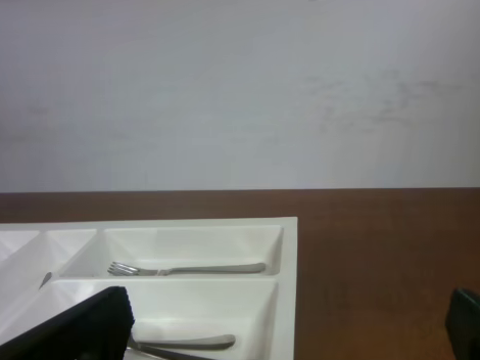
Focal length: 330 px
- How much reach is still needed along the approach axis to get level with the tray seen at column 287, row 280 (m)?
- About 0.183 meters along the axis.
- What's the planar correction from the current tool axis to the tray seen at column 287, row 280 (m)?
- It's 0.001 meters to the right and 0.152 meters down.
